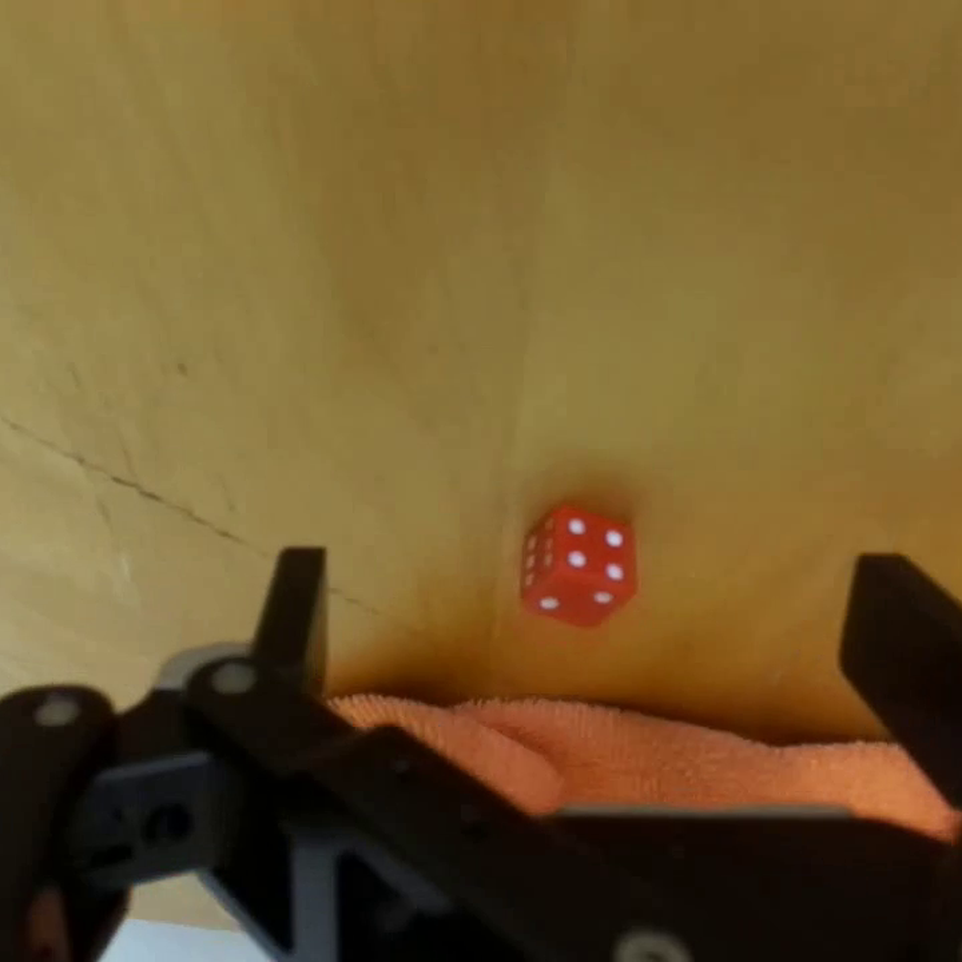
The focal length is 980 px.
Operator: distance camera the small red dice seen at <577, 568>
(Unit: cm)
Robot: 17.0 cm
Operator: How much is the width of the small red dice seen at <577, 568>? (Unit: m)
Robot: 0.021 m
